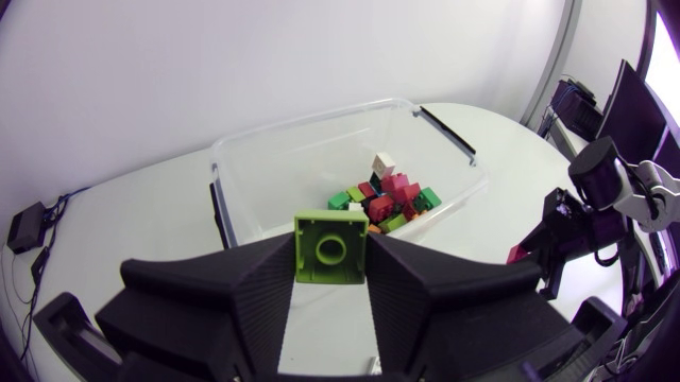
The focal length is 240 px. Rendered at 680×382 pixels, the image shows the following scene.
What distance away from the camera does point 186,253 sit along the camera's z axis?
32.9 centimetres

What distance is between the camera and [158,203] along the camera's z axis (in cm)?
38.9

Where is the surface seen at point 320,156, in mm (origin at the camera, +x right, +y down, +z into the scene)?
(-13, -23, 329)

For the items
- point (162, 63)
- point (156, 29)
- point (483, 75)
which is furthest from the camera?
point (483, 75)

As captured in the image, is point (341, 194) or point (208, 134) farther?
point (208, 134)

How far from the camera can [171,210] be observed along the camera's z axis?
0.382 m

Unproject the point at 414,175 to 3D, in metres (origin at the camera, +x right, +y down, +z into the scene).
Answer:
(0.133, 0.004, 0.363)

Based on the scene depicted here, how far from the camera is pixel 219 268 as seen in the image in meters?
0.050

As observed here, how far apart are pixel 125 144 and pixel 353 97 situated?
0.577 metres

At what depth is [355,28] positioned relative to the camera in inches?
18.16

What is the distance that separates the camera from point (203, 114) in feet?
1.500

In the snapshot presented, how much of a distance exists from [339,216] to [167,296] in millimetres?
74

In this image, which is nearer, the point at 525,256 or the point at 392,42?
the point at 525,256

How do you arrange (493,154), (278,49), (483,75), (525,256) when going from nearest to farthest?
1. (525,256)
2. (278,49)
3. (493,154)
4. (483,75)

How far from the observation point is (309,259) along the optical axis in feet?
0.339

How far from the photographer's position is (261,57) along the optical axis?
43.1 centimetres

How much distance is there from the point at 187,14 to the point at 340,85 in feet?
1.264

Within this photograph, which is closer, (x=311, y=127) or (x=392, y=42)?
(x=311, y=127)

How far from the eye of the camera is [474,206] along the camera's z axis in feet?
1.392

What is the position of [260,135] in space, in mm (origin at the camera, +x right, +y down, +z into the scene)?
(-80, -44, 267)

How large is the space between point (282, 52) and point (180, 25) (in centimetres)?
21.6

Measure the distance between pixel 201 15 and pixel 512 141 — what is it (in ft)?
2.904

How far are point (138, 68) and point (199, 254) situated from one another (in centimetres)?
36.3
